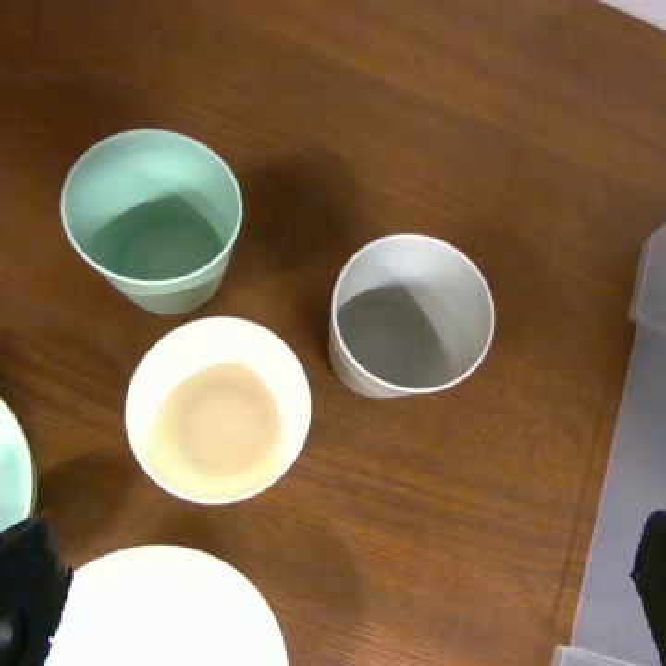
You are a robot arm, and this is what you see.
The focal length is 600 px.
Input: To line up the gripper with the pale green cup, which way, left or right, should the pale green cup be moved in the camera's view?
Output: Right.
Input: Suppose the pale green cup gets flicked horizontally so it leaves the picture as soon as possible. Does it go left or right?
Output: Left.
